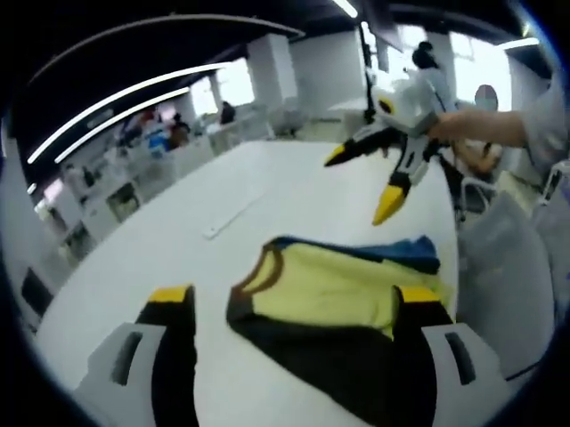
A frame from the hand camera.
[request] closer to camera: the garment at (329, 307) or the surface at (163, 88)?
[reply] The garment at (329, 307), it seems.
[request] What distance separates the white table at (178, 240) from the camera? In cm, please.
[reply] About 47.8 centimeters.
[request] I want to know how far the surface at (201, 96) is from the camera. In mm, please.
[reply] Somewhere near 5314 millimeters.
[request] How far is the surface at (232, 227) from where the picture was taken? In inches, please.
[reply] Approximately 19.3 inches.
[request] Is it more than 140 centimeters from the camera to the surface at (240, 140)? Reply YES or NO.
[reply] YES
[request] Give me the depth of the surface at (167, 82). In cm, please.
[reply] Maybe 424.2 centimeters.
